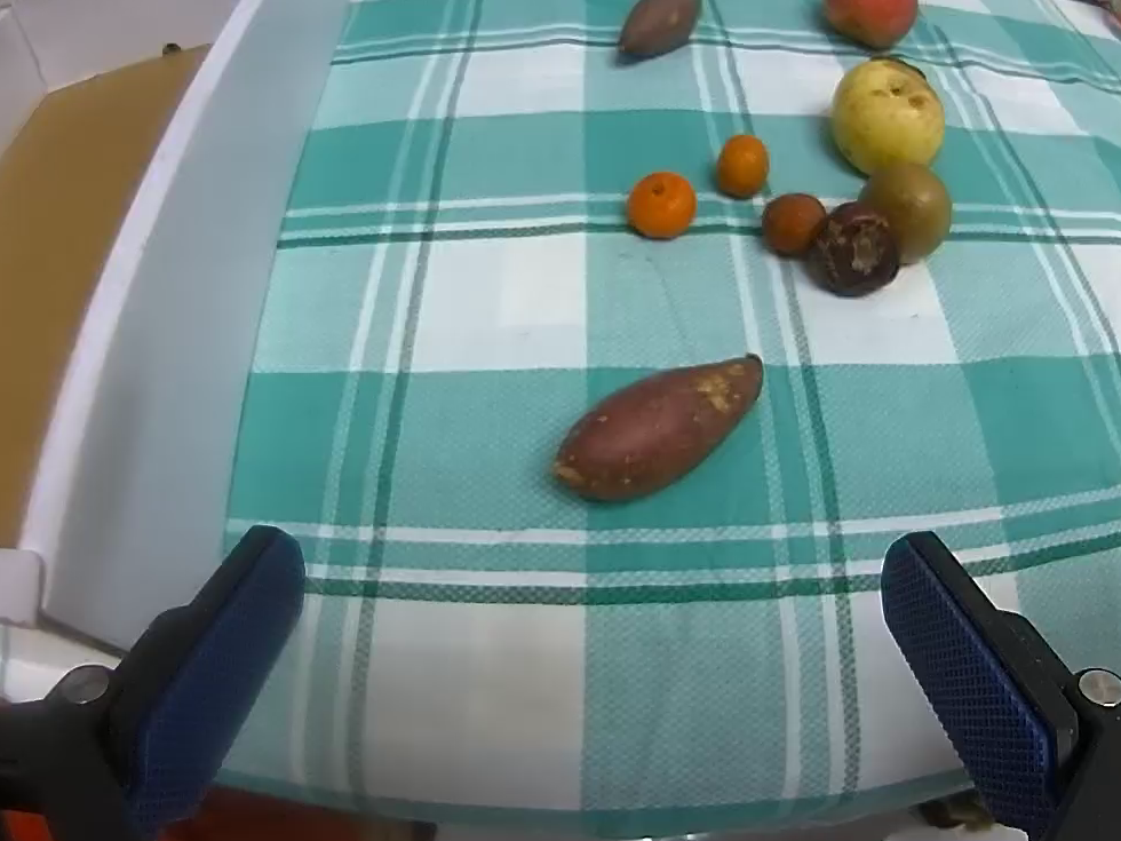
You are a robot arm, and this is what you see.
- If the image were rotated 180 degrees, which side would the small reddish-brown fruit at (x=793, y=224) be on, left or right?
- Left
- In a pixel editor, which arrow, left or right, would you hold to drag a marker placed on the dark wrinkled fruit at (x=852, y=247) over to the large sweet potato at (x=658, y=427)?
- Left
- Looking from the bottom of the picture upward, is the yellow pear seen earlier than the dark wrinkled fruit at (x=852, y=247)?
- No
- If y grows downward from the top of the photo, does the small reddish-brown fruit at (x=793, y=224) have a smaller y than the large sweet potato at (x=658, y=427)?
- Yes
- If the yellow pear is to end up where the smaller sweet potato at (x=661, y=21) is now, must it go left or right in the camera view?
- Left
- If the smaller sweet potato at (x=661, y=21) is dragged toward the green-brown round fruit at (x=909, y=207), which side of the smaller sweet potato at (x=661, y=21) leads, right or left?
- Right
